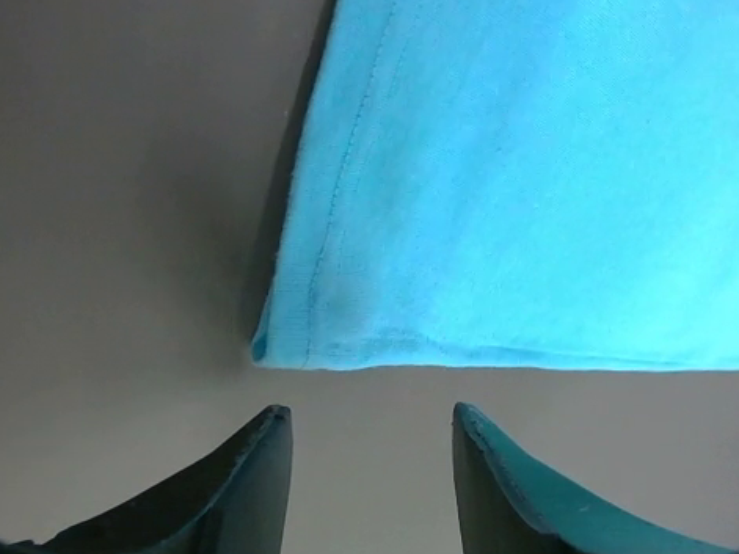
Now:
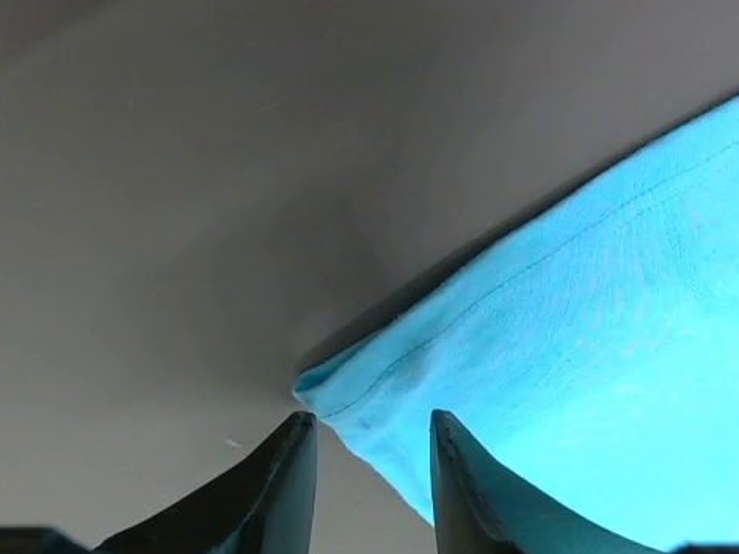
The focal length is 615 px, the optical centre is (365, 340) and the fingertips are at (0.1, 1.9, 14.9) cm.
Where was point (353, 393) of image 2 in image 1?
[301, 330]
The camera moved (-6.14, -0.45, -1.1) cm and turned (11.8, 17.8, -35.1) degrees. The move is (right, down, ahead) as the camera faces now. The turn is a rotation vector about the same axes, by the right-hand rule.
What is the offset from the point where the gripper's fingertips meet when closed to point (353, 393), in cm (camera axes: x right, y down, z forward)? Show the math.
In image 1: (301, 330)
Lens distortion: small
With the camera's turn undone = (301, 330) rotated by (-11.8, -17.8, 35.1) degrees = (85, 355)
Parallax in x = 85 - 353 = -268 px
Pixels from centre = 85 - 365 = -280 px
Depth = (focal length · move right - pixels from centre · move ahead) / parallax = (615 · (-6.14) - (-280) · (-1.1)) / (-268) = (-3776.1 - 308) / (-268) = -4084.1 / (-268) = 15.2 cm
Right of the camera = (x - centre x) · depth / focal length = (353 - 365) · 15.2 / 615 = -0.3 cm
Down from the camera = (y - centre y) · depth / focal length = (393 - 340) · 15.2 / 615 = 1.3 cm
Offset = (right, down, depth) - fingertips = (-0.3, 1.3, 15.2) - (0.1, 1.9, 14.9) = (-0.4, -0.6, 0.3) cm
Between the fingers? maybe
